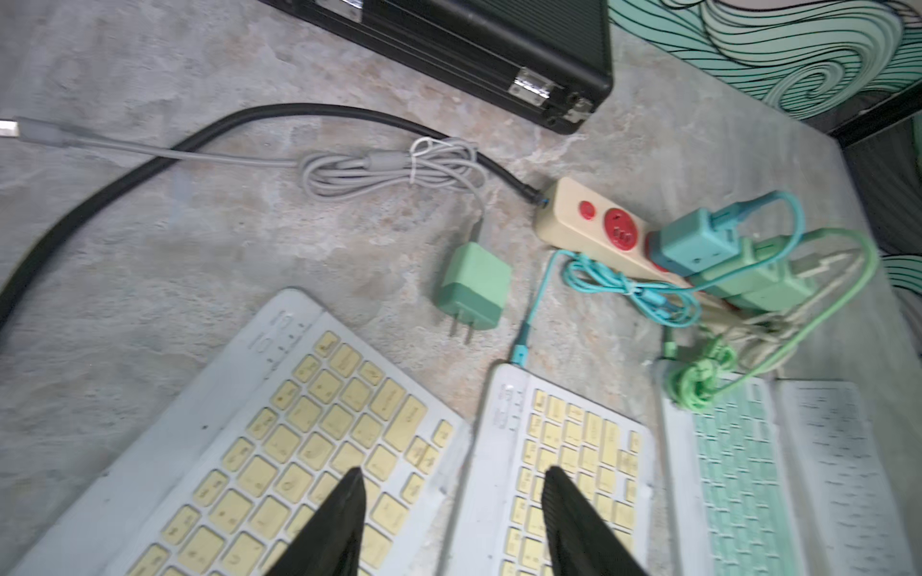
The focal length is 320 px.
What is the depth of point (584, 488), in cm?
23.0
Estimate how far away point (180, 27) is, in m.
0.227
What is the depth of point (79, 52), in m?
0.201
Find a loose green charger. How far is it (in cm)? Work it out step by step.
Location: (474, 284)
Edges: (460, 322), (490, 253)
Span in the image = √((490 - 460)² + (322 - 253)²) = 75 px
Real span ≈ 5.0 cm
Distance from the camera = focal length · real span / span in the image = 320 · 5.0 / 75 = 21.3 cm
